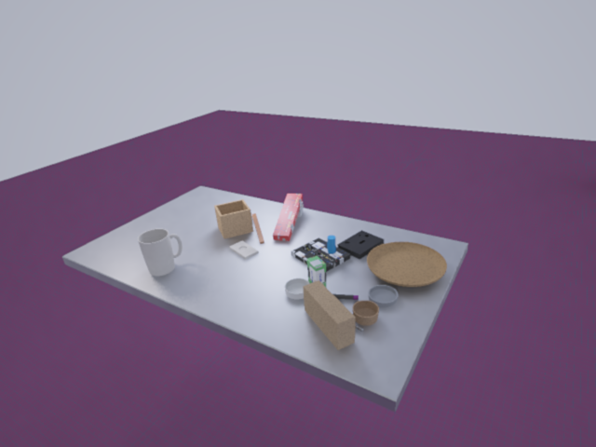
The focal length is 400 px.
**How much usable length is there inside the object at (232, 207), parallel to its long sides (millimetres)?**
80 mm

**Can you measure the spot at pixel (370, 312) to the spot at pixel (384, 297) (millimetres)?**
64 mm

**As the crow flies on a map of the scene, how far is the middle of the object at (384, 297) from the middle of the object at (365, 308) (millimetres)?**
78 mm

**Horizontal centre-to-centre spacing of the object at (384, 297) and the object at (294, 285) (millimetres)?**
195 mm

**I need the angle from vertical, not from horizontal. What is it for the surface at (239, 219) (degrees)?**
0 degrees

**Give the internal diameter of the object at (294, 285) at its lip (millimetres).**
57 mm

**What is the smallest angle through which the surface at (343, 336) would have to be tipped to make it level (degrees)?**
90 degrees

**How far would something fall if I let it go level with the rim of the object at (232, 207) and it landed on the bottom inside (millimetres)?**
69 mm

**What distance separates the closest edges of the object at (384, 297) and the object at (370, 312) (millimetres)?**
19 mm

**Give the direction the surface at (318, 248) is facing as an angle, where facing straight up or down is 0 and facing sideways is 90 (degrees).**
0 degrees

